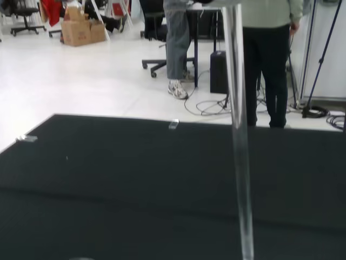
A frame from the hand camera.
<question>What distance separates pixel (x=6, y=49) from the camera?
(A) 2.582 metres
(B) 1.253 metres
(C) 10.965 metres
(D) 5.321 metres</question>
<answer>D</answer>
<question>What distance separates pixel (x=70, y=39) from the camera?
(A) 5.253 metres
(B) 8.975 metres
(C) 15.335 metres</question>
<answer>A</answer>
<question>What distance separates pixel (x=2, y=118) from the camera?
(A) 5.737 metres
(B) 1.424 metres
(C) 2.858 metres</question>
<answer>C</answer>
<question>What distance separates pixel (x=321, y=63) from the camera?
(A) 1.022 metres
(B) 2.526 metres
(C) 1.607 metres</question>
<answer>B</answer>
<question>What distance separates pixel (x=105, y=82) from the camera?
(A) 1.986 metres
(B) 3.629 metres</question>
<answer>B</answer>
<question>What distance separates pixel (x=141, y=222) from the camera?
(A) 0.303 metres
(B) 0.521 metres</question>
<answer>B</answer>
